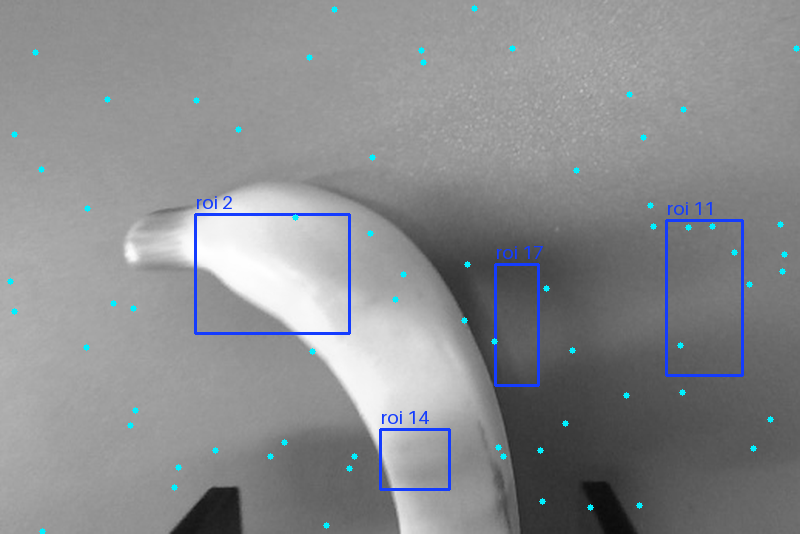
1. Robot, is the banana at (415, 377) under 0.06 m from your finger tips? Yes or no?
yes
